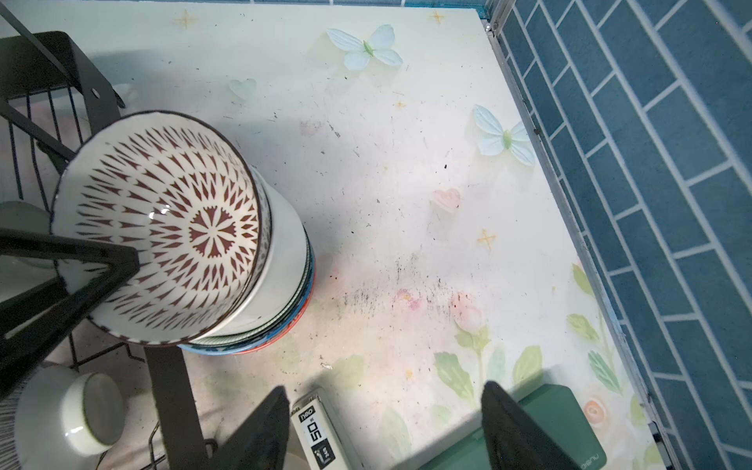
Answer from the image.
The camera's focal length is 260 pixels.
- Relative to the hand, does the brown-striped bowl seen at (69, 410) fall on the left or right? Reply in plain English.
- Left.
- How far should the hand move laterally to line up with the stapler seen at (317, 431)? Reply in plain English.
- For the stapler seen at (317, 431): 5.0 centimetres to the left.
- Does the TCP fall short of the brown-striped bowl seen at (69, 410) after 8 centimetres along its heading? Yes or no?
- No
- Advance the TCP 4.3 centimetres along its approach direction: would it remain short of the stapler seen at (317, 431)? Yes or no?
- Yes
